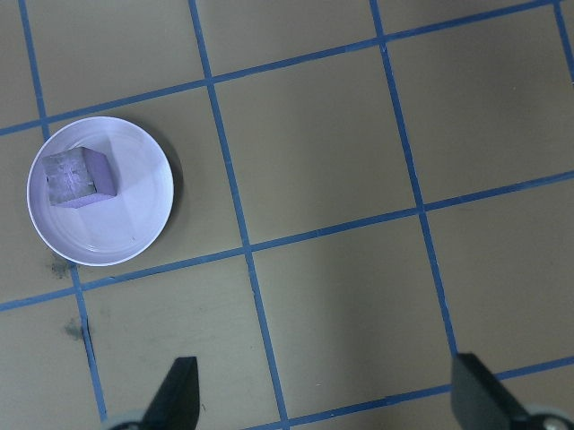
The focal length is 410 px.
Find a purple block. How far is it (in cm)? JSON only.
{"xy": [78, 174], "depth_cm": 51.4}
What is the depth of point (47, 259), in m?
0.574
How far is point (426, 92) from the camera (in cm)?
56.4
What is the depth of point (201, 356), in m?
0.561
